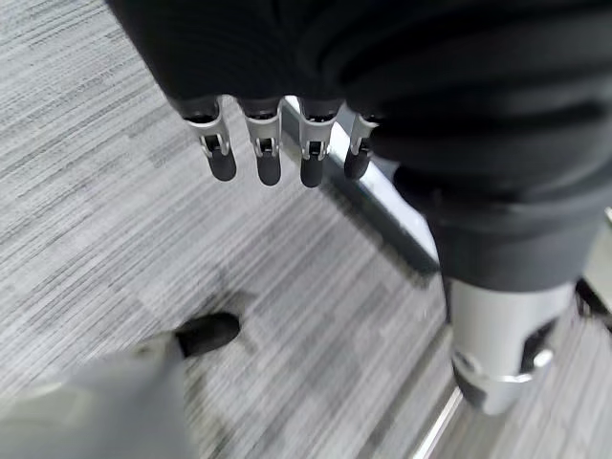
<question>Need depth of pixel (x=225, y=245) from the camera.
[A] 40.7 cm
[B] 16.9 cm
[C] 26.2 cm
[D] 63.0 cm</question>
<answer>D</answer>
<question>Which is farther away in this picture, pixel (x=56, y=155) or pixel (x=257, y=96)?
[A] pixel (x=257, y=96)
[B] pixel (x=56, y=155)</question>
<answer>B</answer>
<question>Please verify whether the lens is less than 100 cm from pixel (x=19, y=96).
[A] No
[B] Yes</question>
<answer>B</answer>
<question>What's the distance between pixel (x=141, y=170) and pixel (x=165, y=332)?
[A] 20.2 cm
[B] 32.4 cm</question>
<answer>B</answer>
